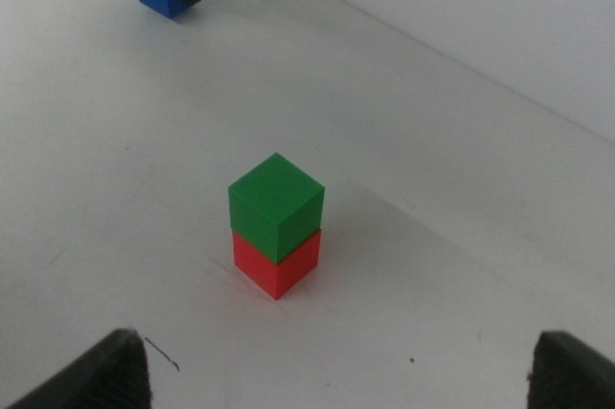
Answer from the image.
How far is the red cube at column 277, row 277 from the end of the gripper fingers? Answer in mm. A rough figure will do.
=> 374 mm
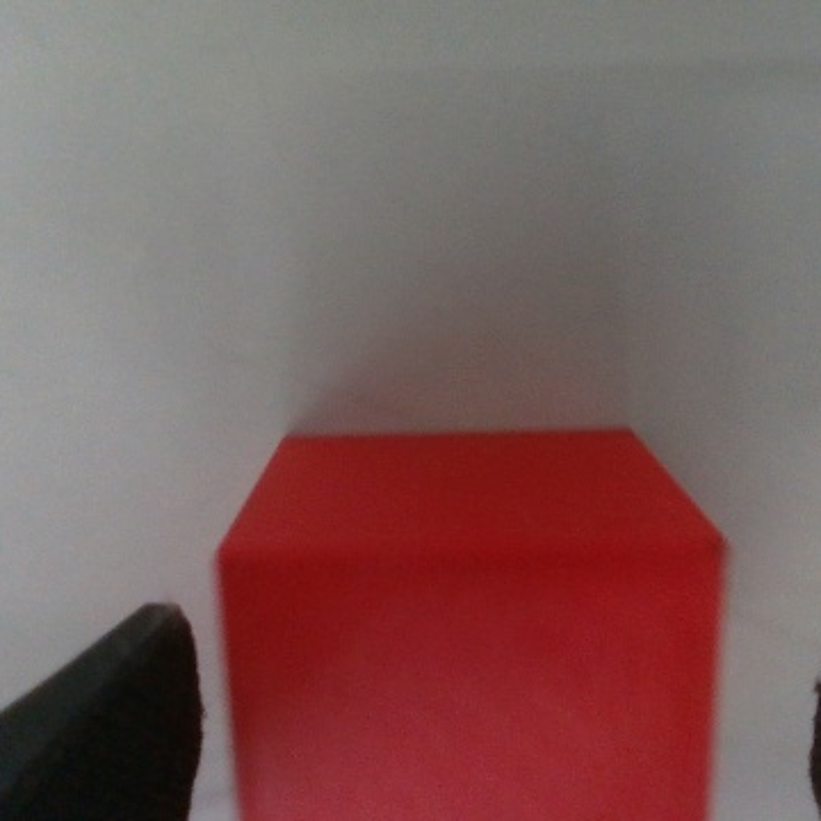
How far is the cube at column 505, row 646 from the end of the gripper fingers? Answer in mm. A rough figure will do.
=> 9 mm
